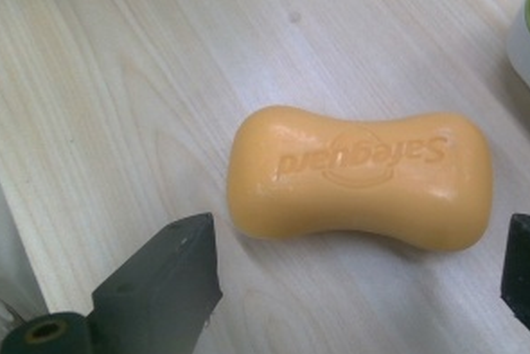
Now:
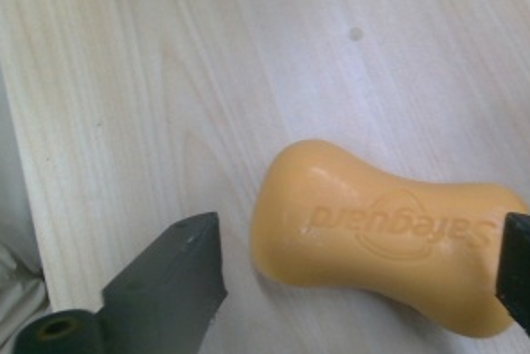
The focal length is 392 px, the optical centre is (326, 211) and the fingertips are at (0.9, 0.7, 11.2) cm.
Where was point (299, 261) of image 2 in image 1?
[275, 209]
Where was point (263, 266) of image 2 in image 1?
[244, 227]
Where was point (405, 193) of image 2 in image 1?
[359, 129]
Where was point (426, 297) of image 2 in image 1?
[398, 218]
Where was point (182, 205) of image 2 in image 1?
[162, 198]
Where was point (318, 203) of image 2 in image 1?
[283, 153]
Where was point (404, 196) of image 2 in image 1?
[359, 132]
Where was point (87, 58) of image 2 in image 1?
[51, 84]
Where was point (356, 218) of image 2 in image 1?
[320, 158]
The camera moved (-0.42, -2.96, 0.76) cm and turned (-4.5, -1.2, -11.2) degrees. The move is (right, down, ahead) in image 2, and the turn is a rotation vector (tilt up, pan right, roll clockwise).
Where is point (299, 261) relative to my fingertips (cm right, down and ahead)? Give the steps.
In image 1: (275, 209)
Lens distortion: small
Corrected for the turn = (275, 209) rotated by (4.5, 1.2, 11.2) degrees = (287, 169)
Disparity in y = 169 − 261 = -92 px
Pixels from centre = 169 − 211 = -42 px
Depth = (focal length × move down − pixels from centre × move ahead) / disparity = (392 × (-2.96) − (-42) × 0.76) / (-92) = (-1160.32 − (-31.92)) / (-92) = -1128.4 / (-92) = 12.3 cm
Right of the camera = (x − centre x) × depth / focal length = (299 − 326) × 12.3 / 392 = -0.8 cm
Down from the camera = (y − centre y) × depth / focal length = (261 − 211) × 12.3 / 392 = 1.6 cm
From the fingertips = (right, down, depth) − fingertips = (-0.8, 1.6, 12.3) − (0.9, 0.7, 11.2) = (-1.7, 0.9, 1.1) cm
Would closing now pinch that exact spot? maybe
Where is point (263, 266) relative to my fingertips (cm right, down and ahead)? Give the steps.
In image 1: (244, 227)
Lens distortion: small
Corrected for the turn = (244, 227) rotated by (4.5, 1.2, 11.2) degrees = (254, 181)
Disparity in y = 181 − 266 = -85 px
Pixels from centre = 181 − 211 = -30 px
Depth = (focal length × move down − pixels from centre × move ahead) / disparity = (392 × (-2.96) − (-30) × 0.76) / (-85) = (-1160.32 − (-22.8)) / (-85) = -1137.52 / (-85) = 13.4 cm
Right of the camera = (x − centre x) × depth / focal length = (263 − 326) × 13.4 / 392 = -2.2 cm
Down from the camera = (y − centre y) × depth / focal length = (266 − 211) × 13.4 / 392 = 1.9 cm
From the fingertips = (right, down, depth) − fingertips = (-2.2, 1.9, 13.4) − (0.9, 0.7, 11.2) = (-3.1, 1.2, 2.2) cm
Would closing now pinch that exact spot? no
